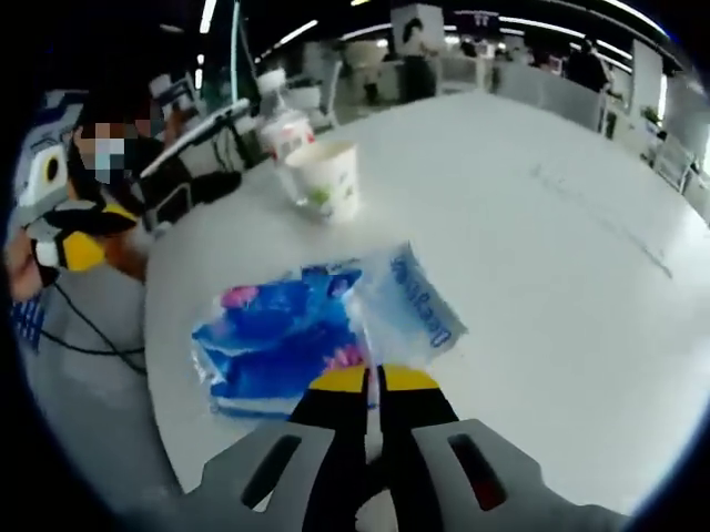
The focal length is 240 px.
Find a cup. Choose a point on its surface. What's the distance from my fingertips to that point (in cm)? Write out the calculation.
Where the fingertips would meet: at (385, 356), depth ≈ 12.8 cm
Cup: at (322, 166), depth ≈ 19.5 cm
Ahead = object depth - fingertip depth = 19.5 - 12.8 = 6.7 cm
Right of the fingertips ≈ -4.9 cm
Down from the fingertips ≈ -13.8 cm
Total distance = √(ahead² + right² + down²) = √(6.7² + (-4.9)² + (-13.8)²) = 16.1 cm
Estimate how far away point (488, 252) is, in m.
0.193
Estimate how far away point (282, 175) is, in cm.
26.0
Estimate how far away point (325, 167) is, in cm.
19.6
